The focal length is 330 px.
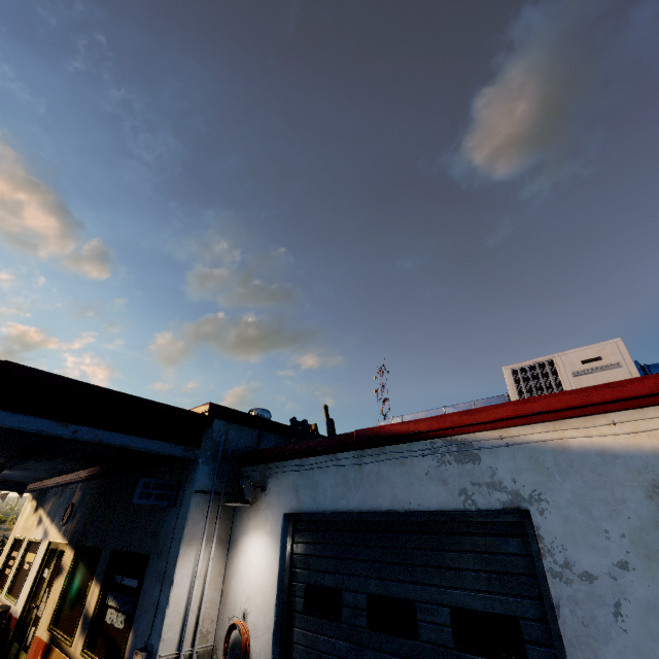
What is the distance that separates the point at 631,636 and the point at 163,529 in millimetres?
6313

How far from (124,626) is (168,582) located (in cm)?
145

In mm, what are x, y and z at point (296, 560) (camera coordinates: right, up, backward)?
(-507, -3502, -4992)

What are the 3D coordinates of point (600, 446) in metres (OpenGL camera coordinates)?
(2.54, -1.09, -3.08)

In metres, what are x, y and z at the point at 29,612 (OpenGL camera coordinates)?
(-7.89, -7.43, -8.66)

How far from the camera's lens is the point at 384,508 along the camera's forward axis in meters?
4.23

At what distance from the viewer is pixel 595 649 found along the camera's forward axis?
2611mm

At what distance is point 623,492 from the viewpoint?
286 centimetres

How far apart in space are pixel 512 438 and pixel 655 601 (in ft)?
4.87

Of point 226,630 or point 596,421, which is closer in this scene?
point 596,421

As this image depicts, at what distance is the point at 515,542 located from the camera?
11.0 ft

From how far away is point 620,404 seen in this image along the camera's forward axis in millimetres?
3068

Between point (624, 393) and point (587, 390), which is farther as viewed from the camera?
point (587, 390)

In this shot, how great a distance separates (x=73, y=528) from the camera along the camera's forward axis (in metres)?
8.71

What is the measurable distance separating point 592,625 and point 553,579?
345 millimetres

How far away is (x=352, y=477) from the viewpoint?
4.73m

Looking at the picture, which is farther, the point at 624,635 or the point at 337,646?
the point at 337,646

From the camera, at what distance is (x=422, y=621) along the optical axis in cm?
360

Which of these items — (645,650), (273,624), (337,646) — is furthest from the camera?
(273,624)

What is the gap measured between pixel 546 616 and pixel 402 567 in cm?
149

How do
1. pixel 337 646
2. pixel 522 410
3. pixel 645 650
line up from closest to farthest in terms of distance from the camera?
pixel 645 650
pixel 522 410
pixel 337 646

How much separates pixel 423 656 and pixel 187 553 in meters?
3.78

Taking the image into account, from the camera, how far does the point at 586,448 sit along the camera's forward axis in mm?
3145
